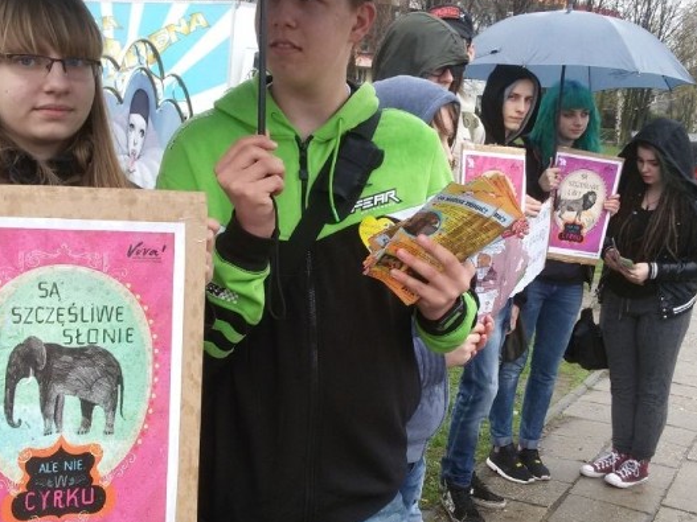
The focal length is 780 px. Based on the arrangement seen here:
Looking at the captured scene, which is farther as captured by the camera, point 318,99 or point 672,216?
point 672,216

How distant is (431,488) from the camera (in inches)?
166

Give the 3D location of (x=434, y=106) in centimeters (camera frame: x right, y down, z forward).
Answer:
(27, -49, 254)

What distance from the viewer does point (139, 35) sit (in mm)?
6861

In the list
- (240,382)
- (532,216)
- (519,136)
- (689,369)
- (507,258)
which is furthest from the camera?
(689,369)

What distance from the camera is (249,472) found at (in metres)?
1.54

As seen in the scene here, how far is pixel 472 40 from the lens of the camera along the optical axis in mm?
4106

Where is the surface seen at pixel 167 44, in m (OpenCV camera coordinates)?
(-1.56, -1.86, 6.75)

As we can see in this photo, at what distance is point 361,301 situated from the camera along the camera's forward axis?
5.27ft

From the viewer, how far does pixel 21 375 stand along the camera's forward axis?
3.89ft

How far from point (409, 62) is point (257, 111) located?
186 centimetres

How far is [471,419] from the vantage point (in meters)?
3.71

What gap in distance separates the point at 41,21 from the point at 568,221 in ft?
10.3

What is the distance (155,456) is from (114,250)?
350 mm

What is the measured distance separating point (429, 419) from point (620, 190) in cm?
260

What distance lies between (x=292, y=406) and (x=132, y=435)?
0.37m

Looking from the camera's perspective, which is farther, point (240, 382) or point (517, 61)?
point (517, 61)

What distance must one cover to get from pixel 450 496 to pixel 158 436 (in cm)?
287

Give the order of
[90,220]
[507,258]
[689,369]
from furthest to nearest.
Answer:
1. [689,369]
2. [507,258]
3. [90,220]

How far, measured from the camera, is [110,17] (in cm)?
702

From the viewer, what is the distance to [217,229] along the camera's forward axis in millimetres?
1417

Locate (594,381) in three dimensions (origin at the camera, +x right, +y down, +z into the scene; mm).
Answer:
(2071, 1017, 6632)

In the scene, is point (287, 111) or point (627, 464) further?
point (627, 464)
